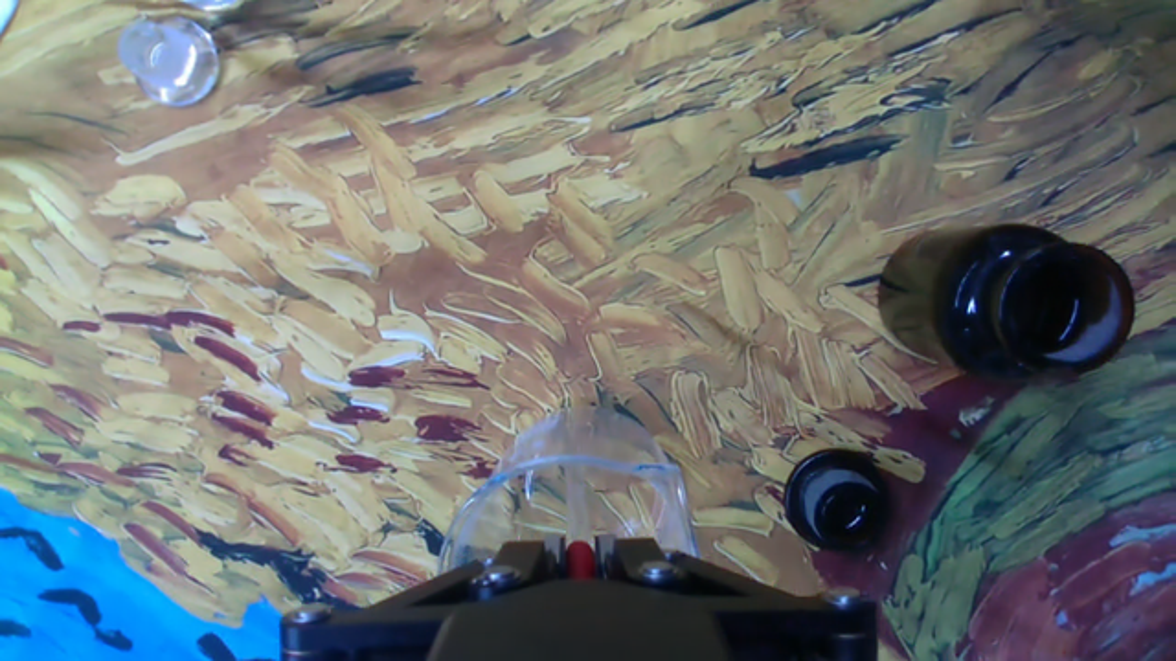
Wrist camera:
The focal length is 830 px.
1. The brown bottle near 1006,302 is how far from the camera?
10.3 inches
2. Judging by the image, how wide do you think the brown bottle near 1006,302 is?
2.0 inches
